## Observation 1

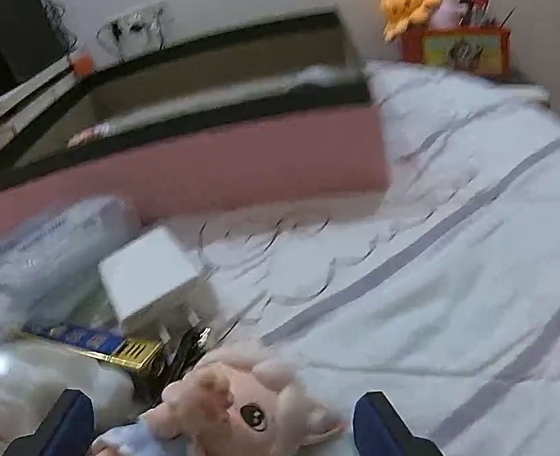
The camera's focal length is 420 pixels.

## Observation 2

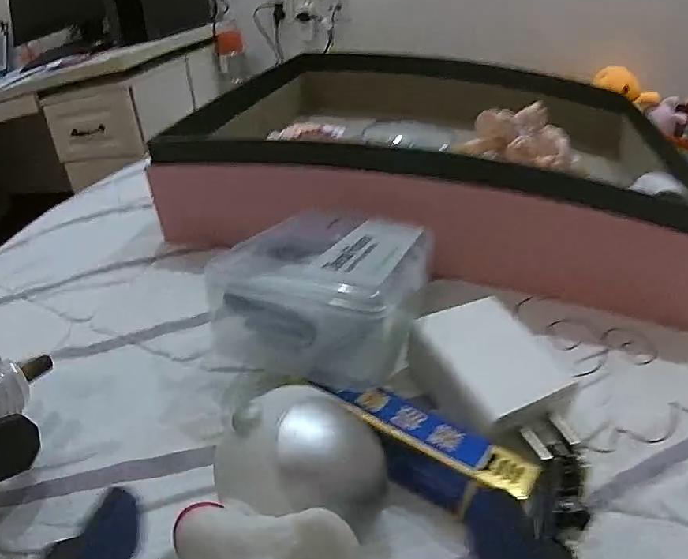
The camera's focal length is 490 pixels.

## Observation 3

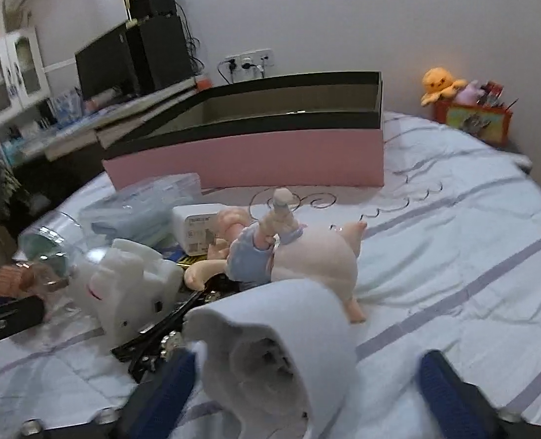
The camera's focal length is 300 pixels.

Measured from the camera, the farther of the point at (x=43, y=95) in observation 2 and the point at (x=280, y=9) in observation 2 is the point at (x=280, y=9) in observation 2.
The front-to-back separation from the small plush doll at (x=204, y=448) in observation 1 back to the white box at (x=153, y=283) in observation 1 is 69 millimeters.
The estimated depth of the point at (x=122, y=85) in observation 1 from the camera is 408 millimeters.
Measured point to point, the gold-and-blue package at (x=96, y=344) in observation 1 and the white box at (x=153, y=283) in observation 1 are 32 millimeters apart.
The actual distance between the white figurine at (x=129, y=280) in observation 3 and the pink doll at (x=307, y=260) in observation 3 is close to 80 millimeters.
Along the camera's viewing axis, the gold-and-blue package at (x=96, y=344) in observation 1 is 139 millimeters out.
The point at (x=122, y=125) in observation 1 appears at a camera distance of 382 millimeters.
